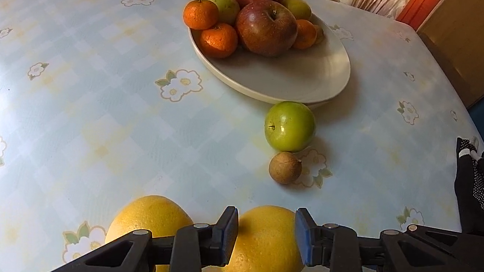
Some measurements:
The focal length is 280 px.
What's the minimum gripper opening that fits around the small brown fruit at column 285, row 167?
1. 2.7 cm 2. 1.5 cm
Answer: 1
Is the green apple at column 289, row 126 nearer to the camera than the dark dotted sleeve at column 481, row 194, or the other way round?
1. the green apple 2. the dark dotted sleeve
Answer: 1
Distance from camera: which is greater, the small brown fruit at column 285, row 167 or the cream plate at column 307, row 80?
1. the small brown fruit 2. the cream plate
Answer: 2
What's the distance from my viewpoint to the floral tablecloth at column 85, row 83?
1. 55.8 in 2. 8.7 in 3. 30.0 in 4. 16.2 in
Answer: 2
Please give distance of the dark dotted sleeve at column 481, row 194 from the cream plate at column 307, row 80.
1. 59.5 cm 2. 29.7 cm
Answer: 2
